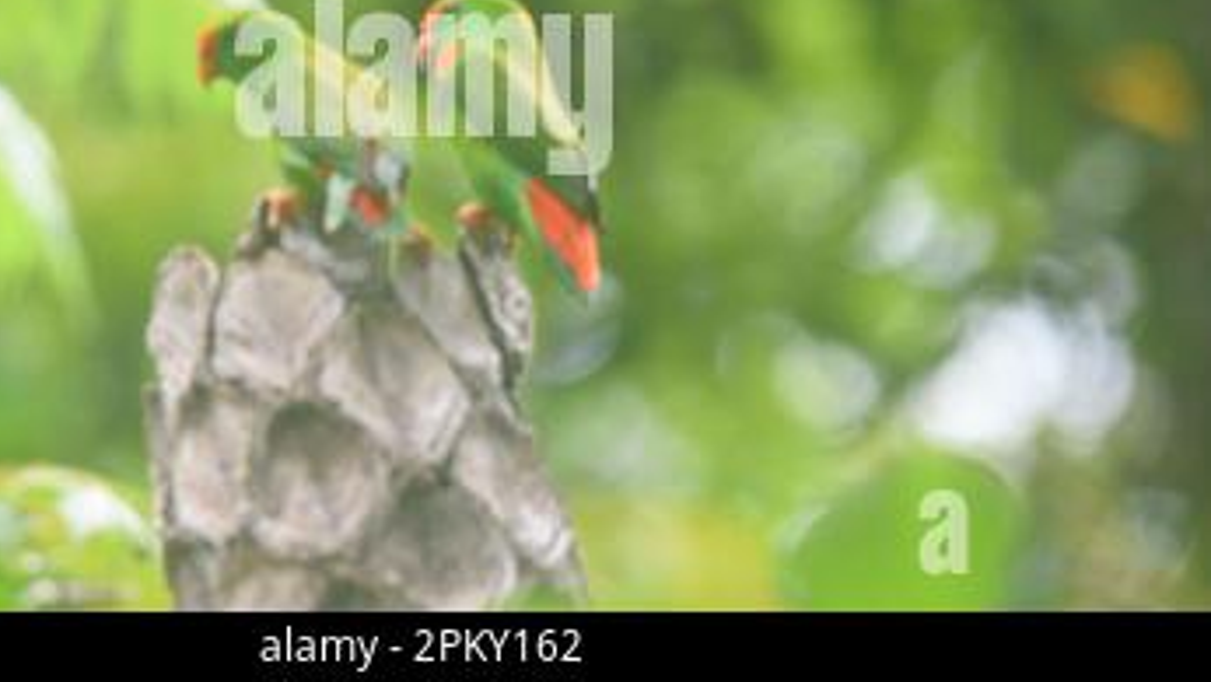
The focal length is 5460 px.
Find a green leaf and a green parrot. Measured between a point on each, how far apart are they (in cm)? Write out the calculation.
Green leaf: pixel (908, 540), depth ≈ 238.1 cm
Green parrot: pixel (498, 134), depth ≈ 209.9 cm
Gap in the image plane ≈ 25.5 cm
Depth gap = 238.1 - 209.9 = 28.2 cm
Straight-line distance = sqrt(gap in the image plane^2 + depth gap^2) = sqrt(25.5^2 + 28.2^2) = 38.0 cm
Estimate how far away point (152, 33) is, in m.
3.009
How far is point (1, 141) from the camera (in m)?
3.016
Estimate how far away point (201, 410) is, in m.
2.032
